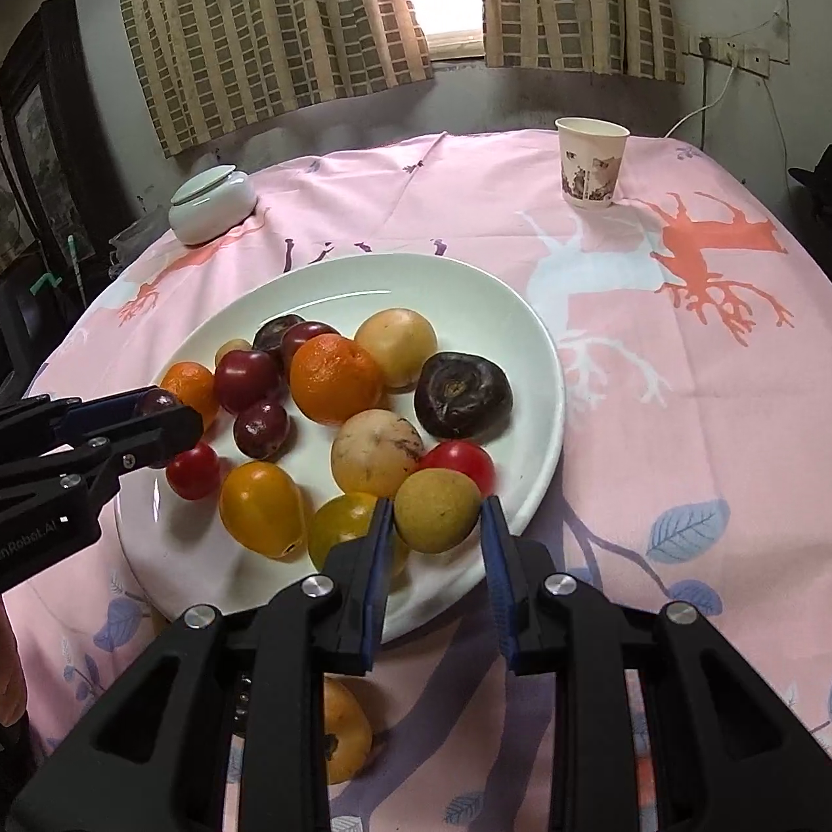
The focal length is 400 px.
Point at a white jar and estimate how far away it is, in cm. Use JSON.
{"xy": [217, 199], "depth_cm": 43.6}
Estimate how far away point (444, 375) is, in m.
0.191
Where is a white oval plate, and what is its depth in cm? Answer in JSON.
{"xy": [181, 554], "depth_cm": 16.8}
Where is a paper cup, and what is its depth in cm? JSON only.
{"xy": [590, 146], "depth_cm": 29.0}
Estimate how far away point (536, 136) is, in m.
0.492
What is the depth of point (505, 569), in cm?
8.1
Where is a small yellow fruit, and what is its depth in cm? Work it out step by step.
Location: (437, 504)
Opposite edges: (394, 510), (479, 510)
Size in pixels = 479 - 394 = 85 px
Physical size ~ 2.4 cm
Depth = focal length * physical size / size in pixels = 400 * 2.4 / 85 = 11.3 cm
